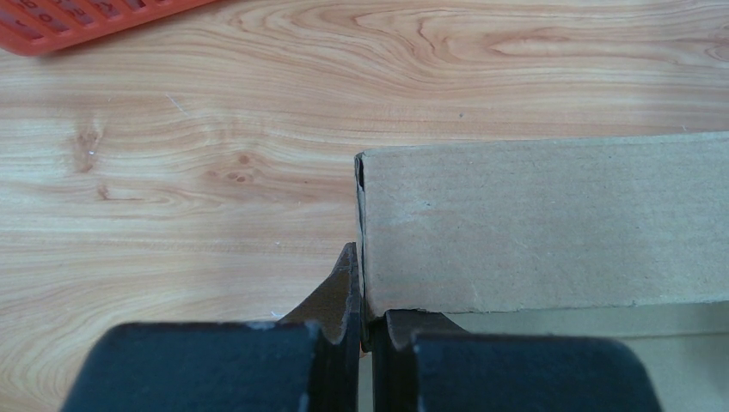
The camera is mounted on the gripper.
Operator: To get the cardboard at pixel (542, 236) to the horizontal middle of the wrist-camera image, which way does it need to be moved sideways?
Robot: Left
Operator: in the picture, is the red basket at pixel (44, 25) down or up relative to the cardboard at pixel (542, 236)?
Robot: Up
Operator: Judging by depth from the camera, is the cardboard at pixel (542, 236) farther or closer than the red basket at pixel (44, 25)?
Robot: Closer
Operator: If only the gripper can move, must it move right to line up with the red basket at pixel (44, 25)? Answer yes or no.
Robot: No
